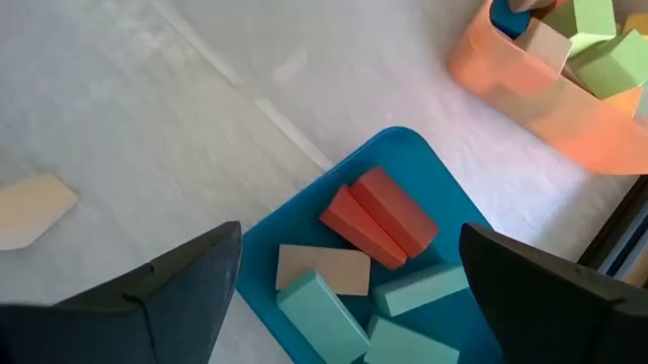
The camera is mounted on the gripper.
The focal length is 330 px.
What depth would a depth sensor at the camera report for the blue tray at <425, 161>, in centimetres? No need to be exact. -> 19
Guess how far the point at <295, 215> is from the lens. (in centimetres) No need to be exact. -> 23
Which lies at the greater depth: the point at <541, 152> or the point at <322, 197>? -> point at <541, 152>
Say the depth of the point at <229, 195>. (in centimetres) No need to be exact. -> 23
